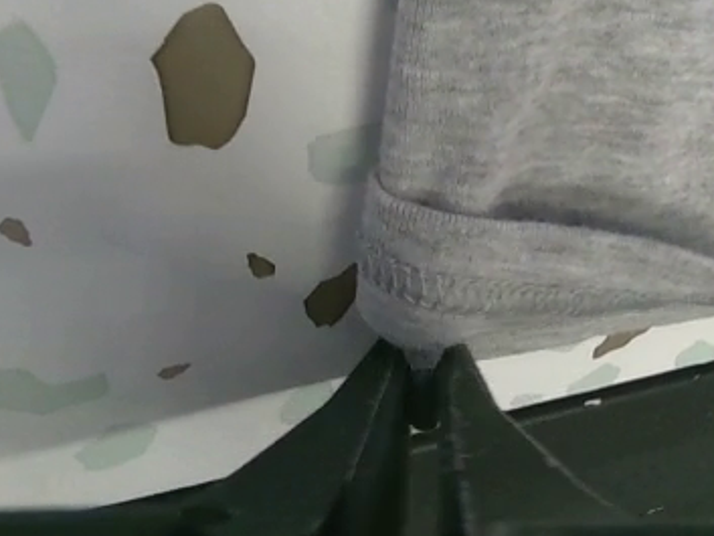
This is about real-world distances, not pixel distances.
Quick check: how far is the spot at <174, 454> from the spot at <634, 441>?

12.0 cm

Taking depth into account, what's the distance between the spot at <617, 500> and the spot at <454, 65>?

16.7 cm

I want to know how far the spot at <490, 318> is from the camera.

13.4 cm

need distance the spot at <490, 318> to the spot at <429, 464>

5.1 cm

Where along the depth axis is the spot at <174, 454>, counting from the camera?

15.3 cm

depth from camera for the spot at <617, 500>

22.6 cm

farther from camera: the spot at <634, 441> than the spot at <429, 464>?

yes

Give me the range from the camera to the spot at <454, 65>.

10.4 cm

